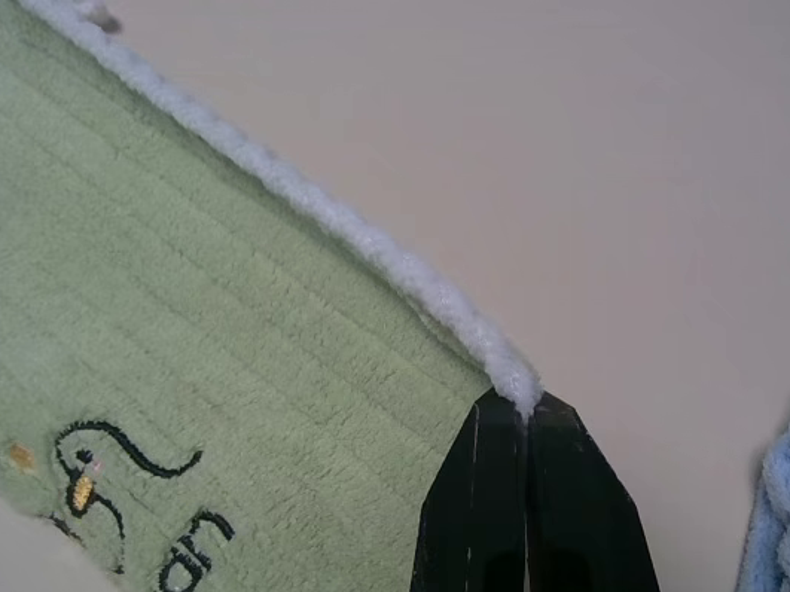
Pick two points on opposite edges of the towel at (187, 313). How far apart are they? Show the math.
Physical size ≈ 11.8 cm
Edges: (37, 518), (293, 171)
Size in pixels = √((293 − 37)² + (518 − 171)²) = 431 px
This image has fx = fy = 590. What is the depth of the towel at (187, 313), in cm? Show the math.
Distance from the camera = focal length × physical size / size in pixels = 590 × 11.8 / 431 = 16.2 cm
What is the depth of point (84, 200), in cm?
18.3
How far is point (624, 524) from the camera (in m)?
0.09
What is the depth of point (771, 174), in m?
0.28
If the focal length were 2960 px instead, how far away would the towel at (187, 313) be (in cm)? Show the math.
Distance from the camera = focal length × physical size / size in pixels = 2960 × 11.8 / 431 = 81.0 cm
